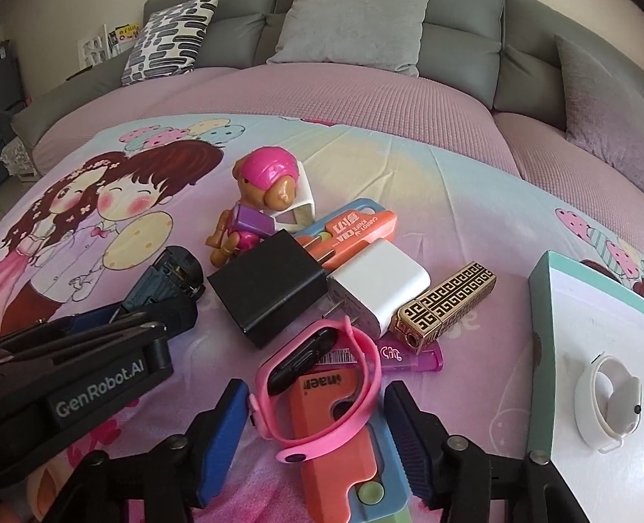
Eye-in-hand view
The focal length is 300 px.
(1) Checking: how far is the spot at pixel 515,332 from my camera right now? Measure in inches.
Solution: 6.0 inches
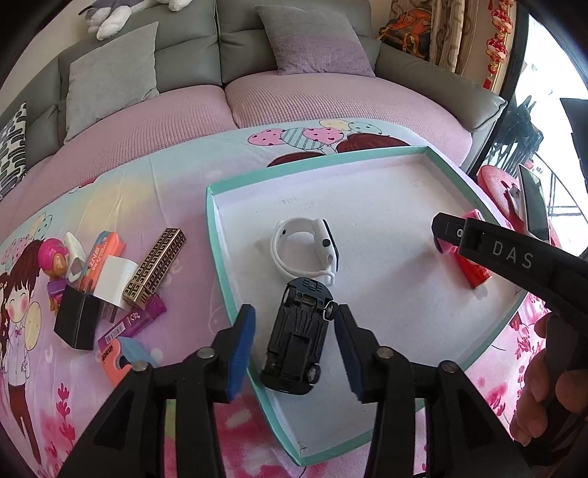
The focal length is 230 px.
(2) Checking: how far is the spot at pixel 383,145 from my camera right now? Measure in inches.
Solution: 11.6 inches
